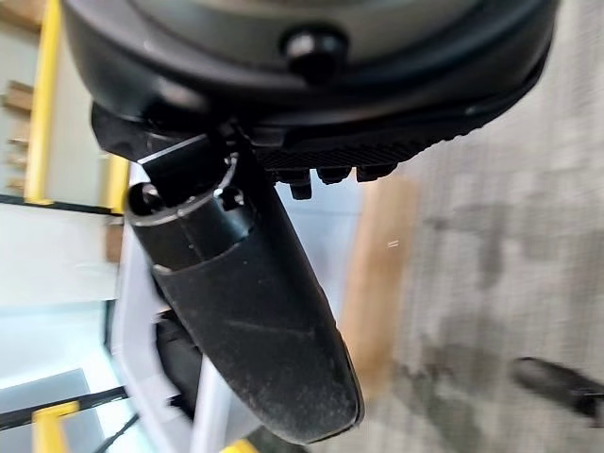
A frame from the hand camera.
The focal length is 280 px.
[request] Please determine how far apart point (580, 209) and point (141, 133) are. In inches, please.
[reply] ~26.1 inches
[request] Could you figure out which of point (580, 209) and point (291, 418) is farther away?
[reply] Point (580, 209)
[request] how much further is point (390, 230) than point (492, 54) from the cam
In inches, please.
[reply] ~24.0 inches
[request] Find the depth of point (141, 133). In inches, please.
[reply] ~2.5 inches
